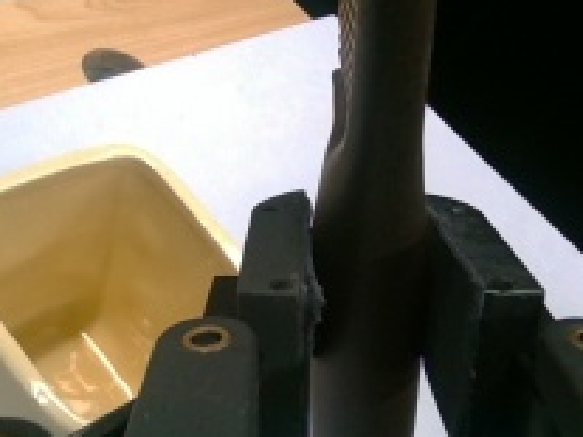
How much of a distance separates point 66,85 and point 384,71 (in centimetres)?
36.3

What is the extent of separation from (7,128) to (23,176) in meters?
0.171

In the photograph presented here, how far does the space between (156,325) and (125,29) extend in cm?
28.9

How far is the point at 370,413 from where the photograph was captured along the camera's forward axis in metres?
0.098

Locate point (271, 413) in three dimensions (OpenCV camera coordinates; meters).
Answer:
(-0.003, 0.026, 0.081)

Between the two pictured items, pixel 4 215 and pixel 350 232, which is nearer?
pixel 350 232

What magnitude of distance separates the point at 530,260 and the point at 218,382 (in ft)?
1.585

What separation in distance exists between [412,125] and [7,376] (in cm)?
12.4

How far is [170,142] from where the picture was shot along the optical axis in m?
0.389

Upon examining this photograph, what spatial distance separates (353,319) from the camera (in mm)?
93

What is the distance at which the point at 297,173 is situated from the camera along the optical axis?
42.9cm

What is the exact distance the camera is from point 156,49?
46.8 cm

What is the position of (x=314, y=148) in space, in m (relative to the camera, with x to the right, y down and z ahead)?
(0.017, -0.052, 0.456)

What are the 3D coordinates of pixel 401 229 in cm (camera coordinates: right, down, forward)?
(1.6, 0.2, 8.9)

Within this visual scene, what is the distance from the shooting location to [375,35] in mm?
81

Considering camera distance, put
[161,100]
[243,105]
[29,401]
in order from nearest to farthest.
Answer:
[29,401]
[161,100]
[243,105]

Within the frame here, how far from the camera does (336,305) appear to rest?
93mm

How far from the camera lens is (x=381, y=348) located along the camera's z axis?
0.094 meters

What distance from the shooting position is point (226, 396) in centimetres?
6.2

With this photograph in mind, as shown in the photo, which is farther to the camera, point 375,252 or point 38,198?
point 38,198

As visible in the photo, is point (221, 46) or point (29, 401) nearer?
point (29, 401)

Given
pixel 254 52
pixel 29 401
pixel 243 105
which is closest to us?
pixel 29 401

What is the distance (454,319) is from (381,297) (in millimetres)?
12
